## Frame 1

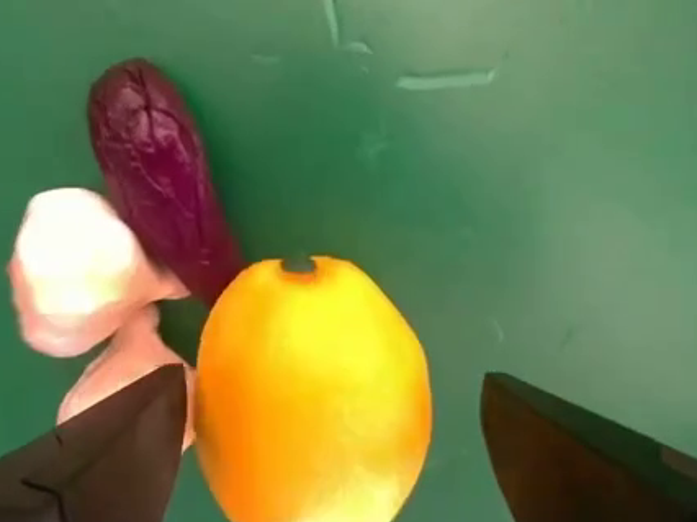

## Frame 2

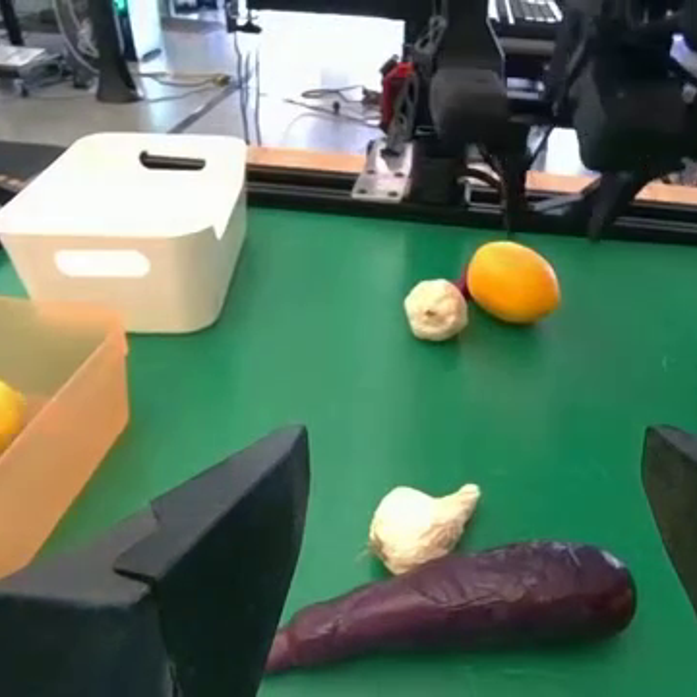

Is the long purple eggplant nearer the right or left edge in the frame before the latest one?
left

